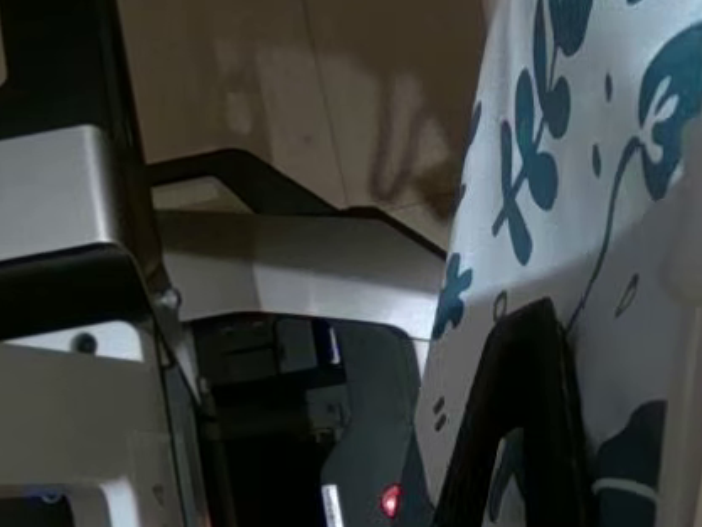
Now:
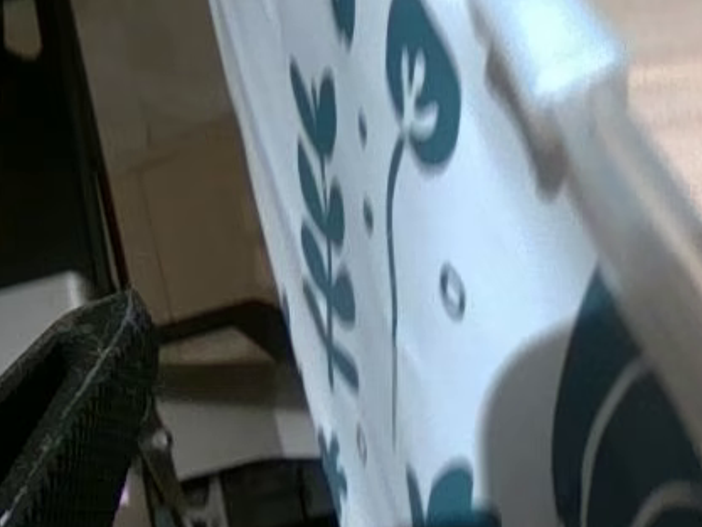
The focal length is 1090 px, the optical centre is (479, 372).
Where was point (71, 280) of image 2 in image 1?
[88, 134]
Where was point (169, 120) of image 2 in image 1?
out of view
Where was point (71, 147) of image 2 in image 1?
out of view
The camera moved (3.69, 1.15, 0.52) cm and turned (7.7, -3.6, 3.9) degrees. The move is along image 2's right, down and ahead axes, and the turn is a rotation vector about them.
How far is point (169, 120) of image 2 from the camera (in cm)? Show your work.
In image 1: out of view, so can't triangulate
Estimated depth ~ 121.6 cm
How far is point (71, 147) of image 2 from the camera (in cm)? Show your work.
In image 1: out of view, so can't triangulate
Estimated depth ~ 51.1 cm
